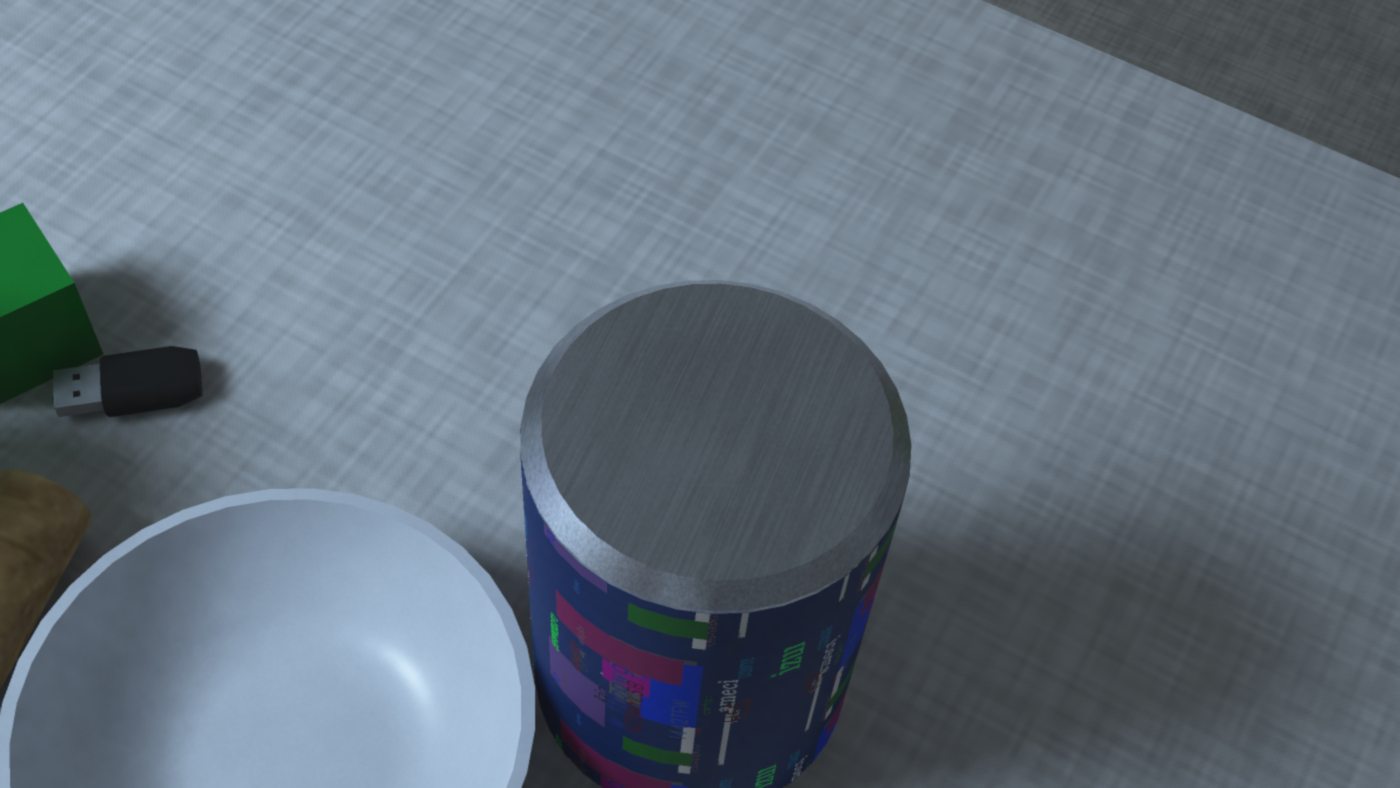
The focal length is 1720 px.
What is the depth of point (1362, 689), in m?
0.420
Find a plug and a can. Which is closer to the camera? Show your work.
Plug: at (130, 383), depth: about 44.0 cm
Can: at (705, 532), depth: about 30.9 cm
Depths: 30.9 < 44.0
Closer to the camera: can
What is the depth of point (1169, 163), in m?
0.514
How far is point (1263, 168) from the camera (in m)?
0.515
